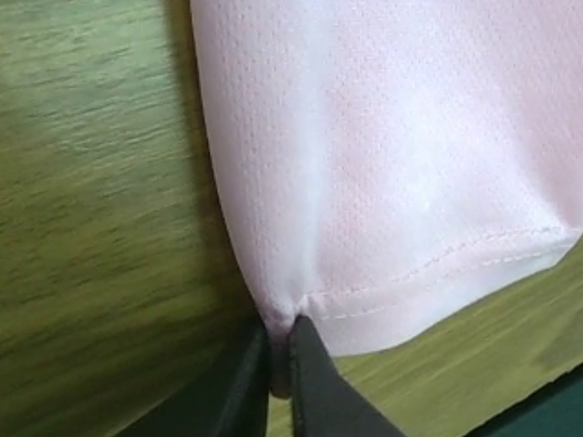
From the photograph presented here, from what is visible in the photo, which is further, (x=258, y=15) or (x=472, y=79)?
(x=472, y=79)

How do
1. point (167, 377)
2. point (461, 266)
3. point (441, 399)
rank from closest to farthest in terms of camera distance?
1. point (167, 377)
2. point (461, 266)
3. point (441, 399)

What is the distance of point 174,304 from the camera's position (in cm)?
13.5

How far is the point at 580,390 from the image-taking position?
0.256 metres

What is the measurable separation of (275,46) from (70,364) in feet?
0.217

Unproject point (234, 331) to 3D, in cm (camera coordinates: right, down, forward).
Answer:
(-1.0, 2.1, 13.2)

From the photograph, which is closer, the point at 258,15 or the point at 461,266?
the point at 258,15

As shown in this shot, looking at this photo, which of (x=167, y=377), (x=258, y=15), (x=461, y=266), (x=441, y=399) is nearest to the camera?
(x=258, y=15)

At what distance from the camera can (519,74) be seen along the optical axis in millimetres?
154

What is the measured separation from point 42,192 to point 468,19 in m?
0.088

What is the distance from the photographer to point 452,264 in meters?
0.169

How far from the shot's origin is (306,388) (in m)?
0.101

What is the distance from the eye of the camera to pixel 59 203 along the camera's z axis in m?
0.114

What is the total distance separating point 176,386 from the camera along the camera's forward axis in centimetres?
14.4

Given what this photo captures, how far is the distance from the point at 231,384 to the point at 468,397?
0.130 meters

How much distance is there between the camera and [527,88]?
15.7 centimetres

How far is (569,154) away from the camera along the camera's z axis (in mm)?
168

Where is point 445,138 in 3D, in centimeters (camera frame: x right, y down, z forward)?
(3.3, -1.7, 15.3)

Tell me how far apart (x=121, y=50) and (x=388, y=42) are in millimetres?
52

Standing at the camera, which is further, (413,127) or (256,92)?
(413,127)

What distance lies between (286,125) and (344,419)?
0.184ft

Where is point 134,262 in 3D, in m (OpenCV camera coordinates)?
(-0.028, 0.008, 0.126)

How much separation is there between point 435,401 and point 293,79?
11.8 centimetres
